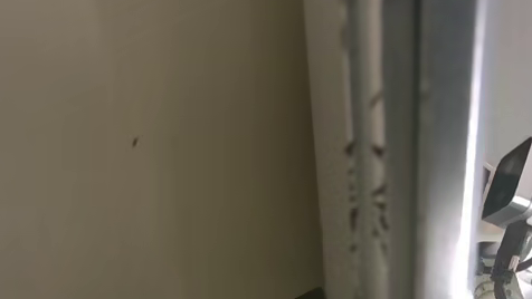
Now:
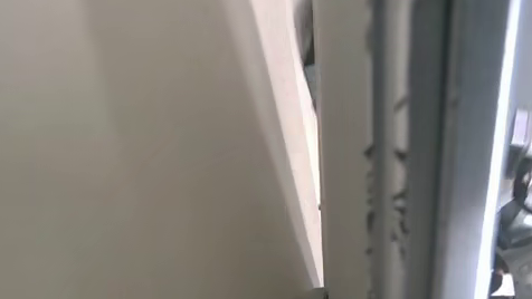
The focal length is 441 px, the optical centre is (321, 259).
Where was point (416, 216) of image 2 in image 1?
moved
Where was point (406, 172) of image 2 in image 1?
moved
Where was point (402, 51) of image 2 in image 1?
moved
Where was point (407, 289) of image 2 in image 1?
moved
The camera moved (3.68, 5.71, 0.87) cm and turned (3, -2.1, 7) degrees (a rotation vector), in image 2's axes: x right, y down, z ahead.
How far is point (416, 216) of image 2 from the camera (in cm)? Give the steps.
In image 1: it moved, so can't triangulate
Depth ≈ 4.7 cm
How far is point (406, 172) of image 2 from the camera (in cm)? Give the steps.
In image 1: it moved, so can't triangulate
Depth ≈ 4.5 cm
